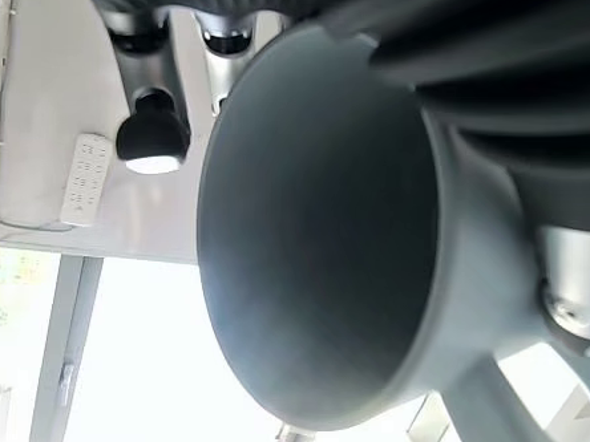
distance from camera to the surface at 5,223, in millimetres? approx. 902mm
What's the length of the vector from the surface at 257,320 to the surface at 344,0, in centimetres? approx. 8.4cm
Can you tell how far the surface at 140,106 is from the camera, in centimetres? approx. 12.4cm
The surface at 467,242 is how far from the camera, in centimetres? approx. 7.2cm
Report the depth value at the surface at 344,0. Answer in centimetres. approx. 6.5cm
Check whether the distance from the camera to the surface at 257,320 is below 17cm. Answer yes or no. yes
